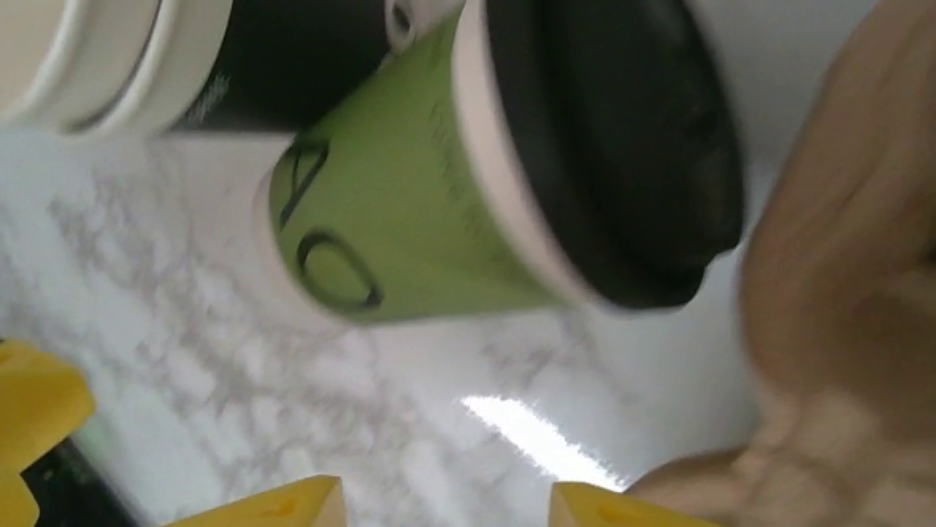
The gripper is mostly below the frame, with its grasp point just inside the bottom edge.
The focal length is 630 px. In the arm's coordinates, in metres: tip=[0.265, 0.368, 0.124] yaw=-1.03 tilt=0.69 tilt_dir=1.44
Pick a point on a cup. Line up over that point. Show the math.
Cup: at (413, 199)
Where the gripper would land: (650, 382)
Gap right in the picture ≈ -0.029 m
Gap up in the picture ≈ 0.050 m
Picture right, in the arm's axes = (cos(yaw), sin(yaw)) = (cos(-1.03), sin(-1.03)) = (0.515, -0.857)
Picture up, in the arm's axes = (-sin(yaw), cos(yaw)) = (0.857, 0.515)
Move = gap right × picture right + gap up × picture up = -0.029 × (0.515, -0.857) + 0.050 × (0.857, 0.515) = (0.028, 0.051) m
Target = tip + move = (0.265, 0.368) + (0.028, 0.051) = (0.293, 0.419) m
Length of the move = √(0.028² + 0.051²) = 0.058 m
Lined up already (within 0.02 m)? 0.058 ≥ 0.02, so no
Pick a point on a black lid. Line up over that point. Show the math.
Black lid: at (635, 121)
Where the gripper would land: (650, 382)
Gap right in the picture ≈ 0.018 m (as if seen from straight overhead; perspective puts the point's pixel left of the landing spot)
Gap up in the picture ≈ 0.061 m
Picture right, in the arm's axes = (cos(yaw), sin(yaw)) = (cos(-1.03), sin(-1.03)) = (0.515, -0.857)
Picture up, in the arm's axes = (-sin(yaw), cos(yaw)) = (0.857, 0.515)
Move = gap right × picture right + gap up × picture up = 0.018 × (0.515, -0.857) + 0.061 × (0.857, 0.515) = (0.062, 0.016) m
Target = tip + move = (0.265, 0.368) + (0.062, 0.016) = (0.327, 0.384) m
Length of the move = √(0.062² + 0.016²) = 0.064 m
Lined up already (within 0.02 m)? 0.064 ≥ 0.02, so no
